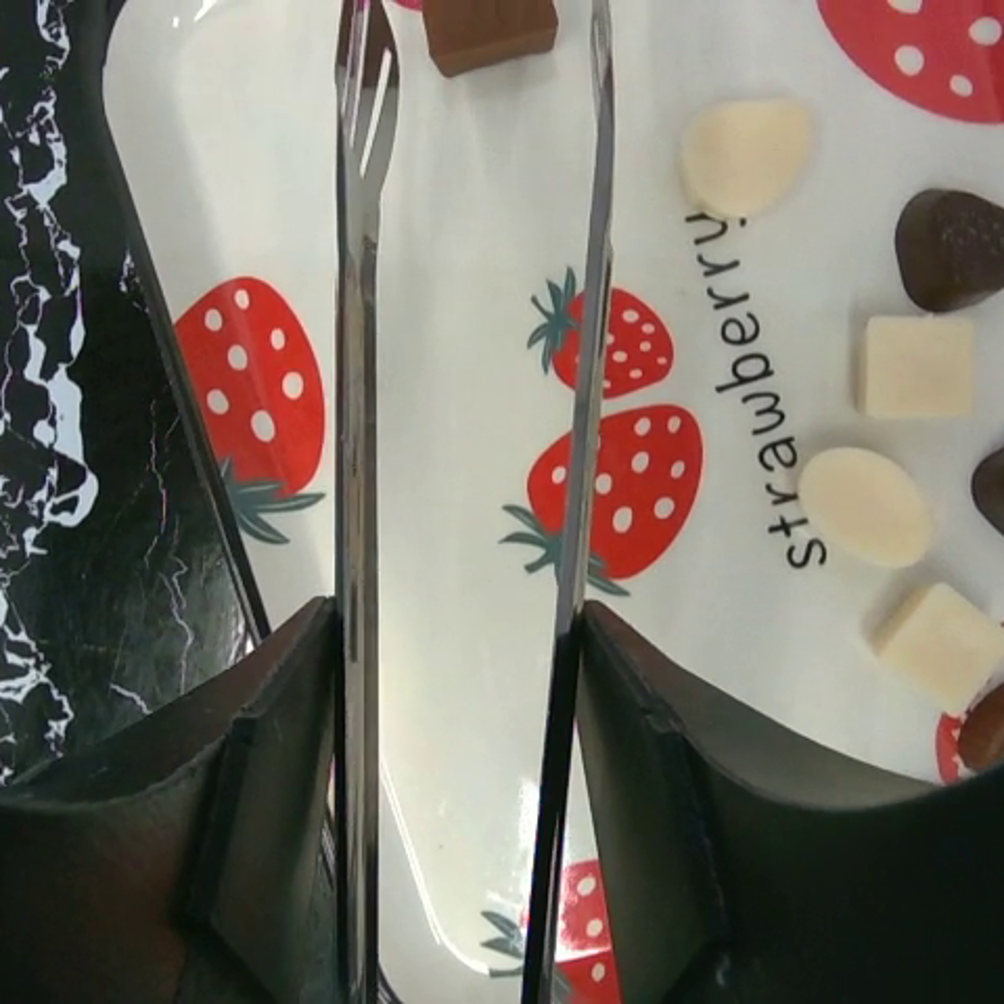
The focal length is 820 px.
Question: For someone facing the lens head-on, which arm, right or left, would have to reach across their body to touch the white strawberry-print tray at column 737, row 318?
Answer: right

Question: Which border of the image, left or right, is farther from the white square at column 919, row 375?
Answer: left

